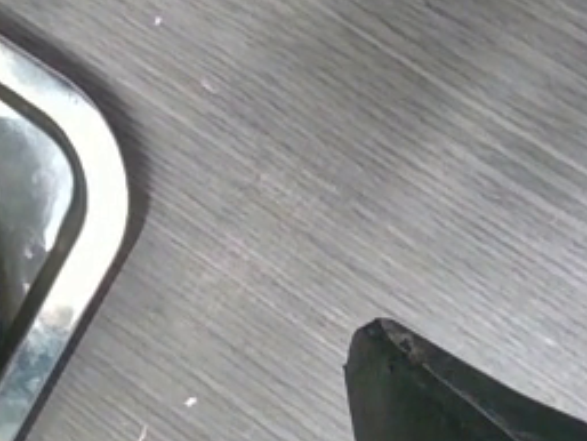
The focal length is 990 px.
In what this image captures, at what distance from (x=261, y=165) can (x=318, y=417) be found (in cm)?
7.1

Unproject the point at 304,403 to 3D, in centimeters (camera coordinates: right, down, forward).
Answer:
(0.2, 5.0, 27.5)

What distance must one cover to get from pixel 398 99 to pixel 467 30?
2.2 cm

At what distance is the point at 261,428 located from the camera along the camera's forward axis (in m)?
0.280

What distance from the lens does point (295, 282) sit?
266mm

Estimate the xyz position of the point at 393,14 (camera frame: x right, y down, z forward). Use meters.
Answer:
(0.022, -0.048, 0.241)

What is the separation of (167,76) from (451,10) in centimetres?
7.2

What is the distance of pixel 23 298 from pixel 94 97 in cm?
6.6

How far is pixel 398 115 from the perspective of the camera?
0.247 meters

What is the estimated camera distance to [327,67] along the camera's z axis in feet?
0.813

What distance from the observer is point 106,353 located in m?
0.287

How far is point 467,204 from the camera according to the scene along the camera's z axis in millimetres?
249

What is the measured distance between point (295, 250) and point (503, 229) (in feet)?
0.168

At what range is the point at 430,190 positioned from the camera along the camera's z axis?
0.250m

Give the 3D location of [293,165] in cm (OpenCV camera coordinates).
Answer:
(-0.1, -1.4, 25.7)

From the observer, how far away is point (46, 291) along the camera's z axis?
0.925 ft

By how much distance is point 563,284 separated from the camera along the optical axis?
249mm
